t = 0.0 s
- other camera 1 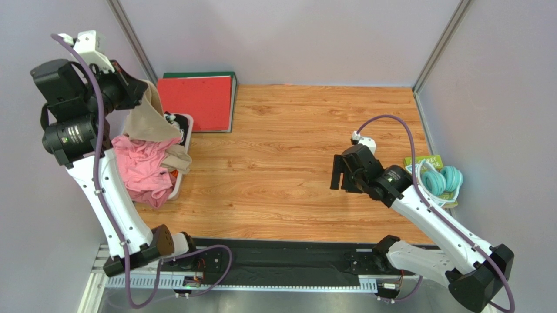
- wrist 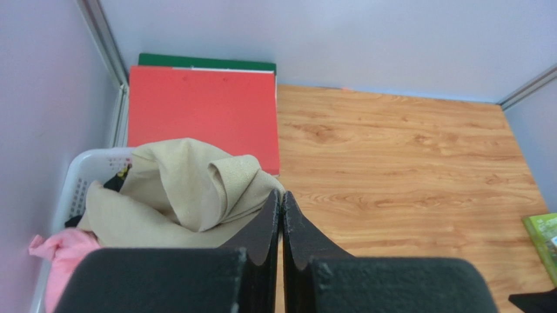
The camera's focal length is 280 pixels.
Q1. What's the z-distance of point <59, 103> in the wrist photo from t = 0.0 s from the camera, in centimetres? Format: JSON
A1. {"estimate_cm": 46.1}

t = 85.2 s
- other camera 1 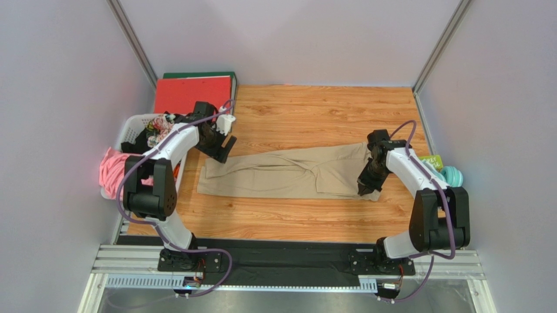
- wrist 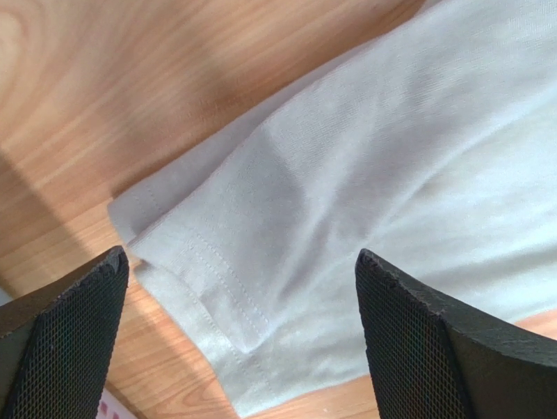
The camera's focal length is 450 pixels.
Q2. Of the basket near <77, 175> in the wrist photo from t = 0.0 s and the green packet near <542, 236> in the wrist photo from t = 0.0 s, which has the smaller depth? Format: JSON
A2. {"estimate": "basket"}

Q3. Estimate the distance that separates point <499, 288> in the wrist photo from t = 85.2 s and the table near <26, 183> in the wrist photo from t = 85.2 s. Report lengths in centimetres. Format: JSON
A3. {"estimate_cm": 23.0}

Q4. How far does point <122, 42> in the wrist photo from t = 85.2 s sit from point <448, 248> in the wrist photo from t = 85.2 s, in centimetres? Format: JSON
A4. {"estimate_cm": 17.0}

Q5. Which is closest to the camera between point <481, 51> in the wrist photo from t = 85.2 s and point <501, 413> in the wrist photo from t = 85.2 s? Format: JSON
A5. {"estimate": "point <501, 413> in the wrist photo from t = 85.2 s"}

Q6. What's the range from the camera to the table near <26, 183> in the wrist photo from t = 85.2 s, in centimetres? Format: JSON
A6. {"estimate_cm": 19.4}

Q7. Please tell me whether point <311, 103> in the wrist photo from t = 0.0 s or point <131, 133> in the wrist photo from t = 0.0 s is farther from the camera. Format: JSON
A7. {"estimate": "point <311, 103> in the wrist photo from t = 0.0 s"}

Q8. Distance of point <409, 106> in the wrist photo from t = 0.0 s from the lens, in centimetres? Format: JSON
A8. {"estimate_cm": 85.8}

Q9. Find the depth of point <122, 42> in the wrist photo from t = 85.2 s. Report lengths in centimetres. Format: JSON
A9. {"estimate_cm": 16.7}

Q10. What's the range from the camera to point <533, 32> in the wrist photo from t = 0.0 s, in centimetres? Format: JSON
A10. {"estimate_cm": 68.8}

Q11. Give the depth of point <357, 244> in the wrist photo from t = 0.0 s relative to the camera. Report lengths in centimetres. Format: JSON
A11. {"estimate_cm": 63.7}

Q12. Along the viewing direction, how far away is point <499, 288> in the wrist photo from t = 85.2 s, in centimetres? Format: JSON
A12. {"estimate_cm": 23.1}

